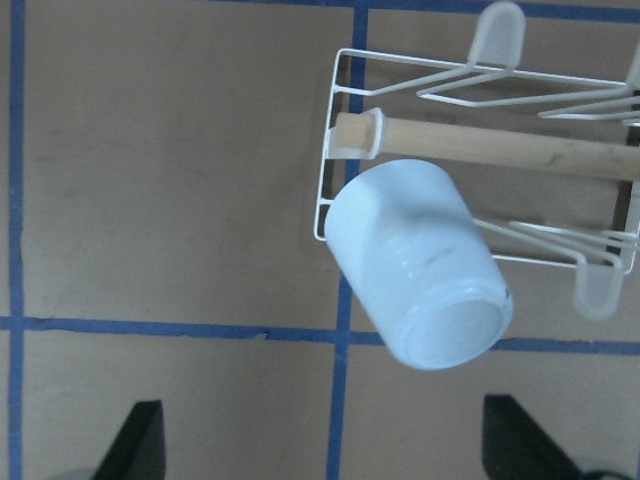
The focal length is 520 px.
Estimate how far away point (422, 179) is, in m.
0.26
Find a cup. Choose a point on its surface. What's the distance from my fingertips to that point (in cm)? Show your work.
Where the fingertips would meet: pixel (320, 410), depth: about 16.0 cm
Cup: pixel (405, 242), depth: about 23.5 cm
Ahead = object depth - fingertip depth = 23.5 - 16.0 = 7.5 cm
Right of the fingertips: about 4.4 cm
Down from the fingertips: about -4.9 cm
Total distance = sqrt(ahead^2 + right^2 + down^2) = sqrt(7.5^2 + 4.4^2 + (-4.9)^2) = 10.0 cm
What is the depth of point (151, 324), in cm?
38.4
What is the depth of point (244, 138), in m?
0.37
